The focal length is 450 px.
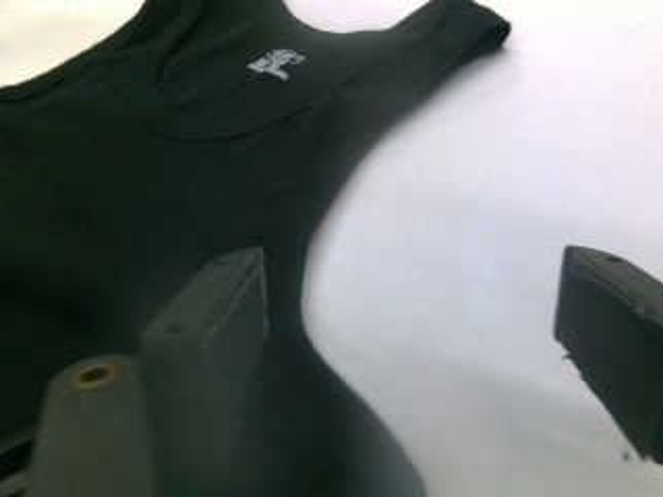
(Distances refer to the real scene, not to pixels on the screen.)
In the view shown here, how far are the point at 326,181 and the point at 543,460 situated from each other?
12.9 centimetres

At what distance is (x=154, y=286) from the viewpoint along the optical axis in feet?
0.576

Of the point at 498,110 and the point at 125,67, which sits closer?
the point at 498,110

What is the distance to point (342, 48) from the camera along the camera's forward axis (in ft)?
0.820

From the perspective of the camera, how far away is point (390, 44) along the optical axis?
0.235 m

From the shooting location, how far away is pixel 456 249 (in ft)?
0.530

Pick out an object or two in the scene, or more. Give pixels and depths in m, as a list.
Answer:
- vest [88, 187]: 0.212 m

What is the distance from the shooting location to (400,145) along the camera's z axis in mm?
199

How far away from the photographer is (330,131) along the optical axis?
0.208 meters

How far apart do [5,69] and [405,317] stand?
0.297 metres

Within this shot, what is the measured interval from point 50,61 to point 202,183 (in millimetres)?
170

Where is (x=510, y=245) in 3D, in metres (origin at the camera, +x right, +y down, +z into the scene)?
(0.065, -0.001, 0.159)

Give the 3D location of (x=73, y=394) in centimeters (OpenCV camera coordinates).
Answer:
(-3.5, 2.0, 6.5)

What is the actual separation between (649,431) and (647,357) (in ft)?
0.039

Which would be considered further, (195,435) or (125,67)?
(125,67)

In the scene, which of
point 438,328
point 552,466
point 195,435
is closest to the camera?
point 195,435

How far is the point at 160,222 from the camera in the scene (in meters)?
0.193

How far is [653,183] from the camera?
0.166m
